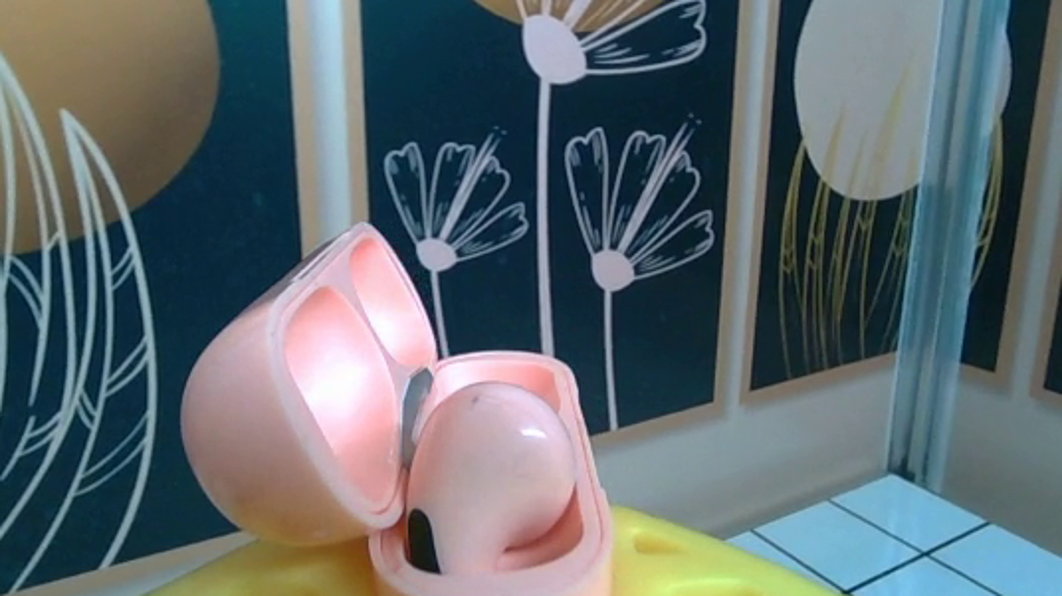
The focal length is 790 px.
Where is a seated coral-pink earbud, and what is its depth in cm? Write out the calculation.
Pixel: (494, 466)
Edge pixels: (409, 478), (575, 478)
Apparent size = 575 - 409 = 166 px
Actual size: about 1.5 cm
Distance = focal length * actual size / apparent size = 790 * 1.5 / 166 = 7.1 cm
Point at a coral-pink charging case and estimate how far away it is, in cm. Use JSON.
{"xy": [286, 371], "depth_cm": 6.0}
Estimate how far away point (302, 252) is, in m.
0.480
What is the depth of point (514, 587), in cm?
6.1
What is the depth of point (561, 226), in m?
0.568
